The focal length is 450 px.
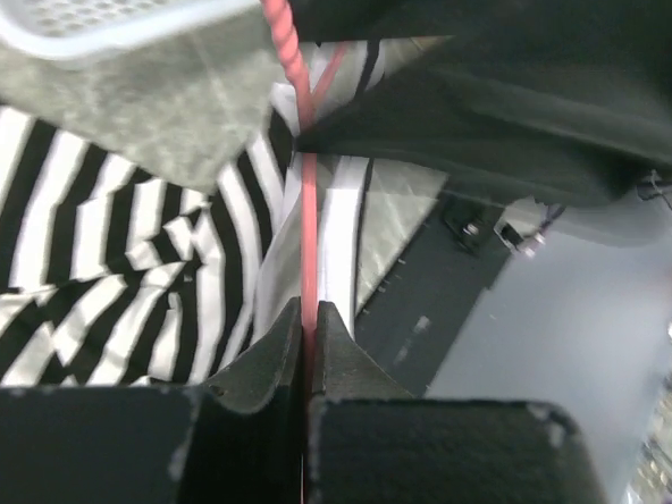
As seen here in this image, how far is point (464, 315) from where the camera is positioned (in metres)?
0.529

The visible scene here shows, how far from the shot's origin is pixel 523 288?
58.4 centimetres

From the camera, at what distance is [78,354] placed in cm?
34.4

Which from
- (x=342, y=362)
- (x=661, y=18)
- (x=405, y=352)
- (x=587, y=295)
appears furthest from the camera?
(x=587, y=295)

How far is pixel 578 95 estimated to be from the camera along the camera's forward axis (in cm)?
7.9

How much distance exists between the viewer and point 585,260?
65.2 cm

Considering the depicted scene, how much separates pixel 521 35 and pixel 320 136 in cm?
3.9

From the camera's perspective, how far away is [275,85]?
455mm

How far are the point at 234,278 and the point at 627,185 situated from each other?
0.354 m

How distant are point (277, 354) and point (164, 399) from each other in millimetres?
63

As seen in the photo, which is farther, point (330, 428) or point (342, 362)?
point (342, 362)

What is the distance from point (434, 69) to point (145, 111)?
0.379m

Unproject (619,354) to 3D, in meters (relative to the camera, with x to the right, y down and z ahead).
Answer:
(0.428, 0.155, 0.666)

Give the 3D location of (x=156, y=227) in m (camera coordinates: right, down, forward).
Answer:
(-0.156, -0.021, 0.383)

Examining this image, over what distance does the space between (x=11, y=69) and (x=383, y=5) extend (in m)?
0.370

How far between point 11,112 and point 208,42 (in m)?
0.182

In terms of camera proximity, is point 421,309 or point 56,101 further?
point 421,309

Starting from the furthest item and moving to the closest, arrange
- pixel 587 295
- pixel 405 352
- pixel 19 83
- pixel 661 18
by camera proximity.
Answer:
pixel 587 295, pixel 405 352, pixel 19 83, pixel 661 18

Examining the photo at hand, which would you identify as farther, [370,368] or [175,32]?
[175,32]

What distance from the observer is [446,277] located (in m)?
0.523

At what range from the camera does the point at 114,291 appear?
1.187 feet

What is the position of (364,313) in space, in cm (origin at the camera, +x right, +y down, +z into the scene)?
(3.1, 6.5, 47.0)

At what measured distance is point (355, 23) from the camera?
114 millimetres
